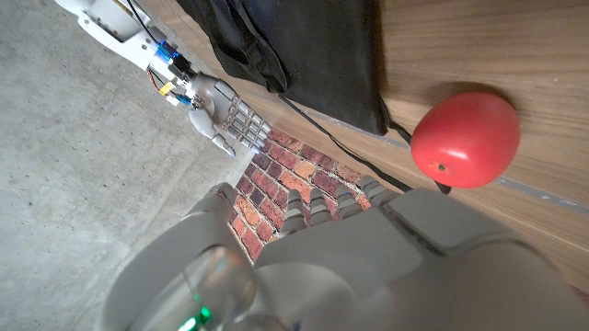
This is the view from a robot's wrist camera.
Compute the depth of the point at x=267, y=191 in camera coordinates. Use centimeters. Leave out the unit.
88.6
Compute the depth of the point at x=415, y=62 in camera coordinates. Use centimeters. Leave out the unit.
19.9
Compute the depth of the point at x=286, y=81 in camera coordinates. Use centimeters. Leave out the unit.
38.7
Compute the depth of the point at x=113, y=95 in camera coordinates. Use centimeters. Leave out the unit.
70.4
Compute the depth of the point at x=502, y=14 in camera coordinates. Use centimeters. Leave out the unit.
13.0
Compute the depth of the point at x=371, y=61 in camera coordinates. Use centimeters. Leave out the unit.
20.8
